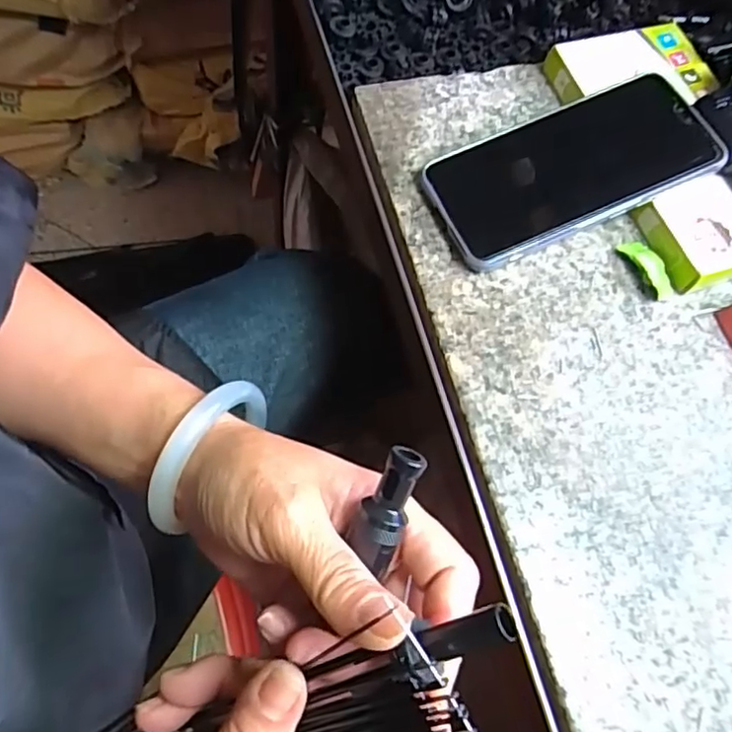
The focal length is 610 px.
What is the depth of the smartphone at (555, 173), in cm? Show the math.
Edges: (442, 224), (699, 114)
Real size across the line of sight ≈ 15.9 cm
Size in the image = √((699 - 442)² + (224 - 114)²) = 280 px
Distance from the camera = focal length × real size / size in the image = 610 × 15.9 / 280 = 34.6 cm
